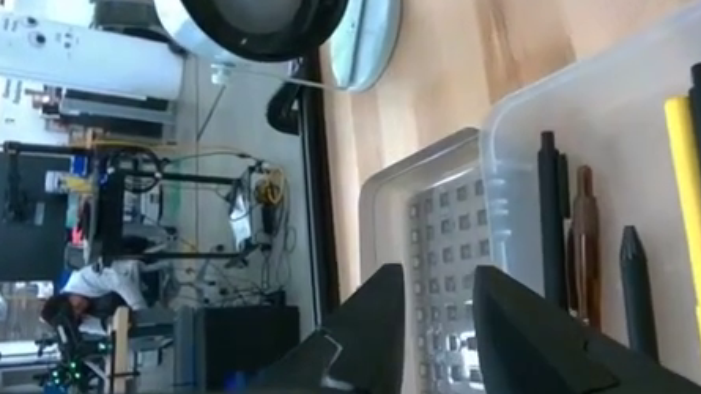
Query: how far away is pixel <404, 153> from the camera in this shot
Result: 1.2 feet
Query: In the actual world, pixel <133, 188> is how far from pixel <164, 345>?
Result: 3.0 feet
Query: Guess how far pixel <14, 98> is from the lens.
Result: 13.3 feet
